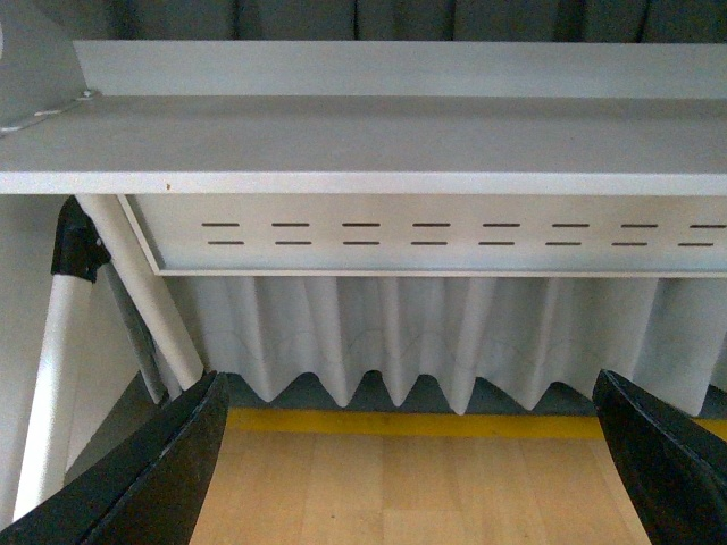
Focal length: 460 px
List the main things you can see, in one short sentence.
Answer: I can see a white shelf, a slotted white panel, white poles, a pale pleated curtain, a yellow strip, a wooden-looking surface and two black gripper fingers.
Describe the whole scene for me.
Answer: A white shelf runs across the upper part of the view, with a slotted white panel and a pale pleated curtain beneath it. White poles stand on the left, one with a black piece at its top. Below is a light wooden-looking surface with a yellow strip along its far edge, and two dark gripper fingers reach in from the bottom corners.
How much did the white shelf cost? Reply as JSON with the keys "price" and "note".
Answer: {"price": null, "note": "The photo doesn't show what the shelf cost, so I can't tell."}
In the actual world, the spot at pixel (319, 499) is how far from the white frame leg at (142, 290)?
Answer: 15.7 in
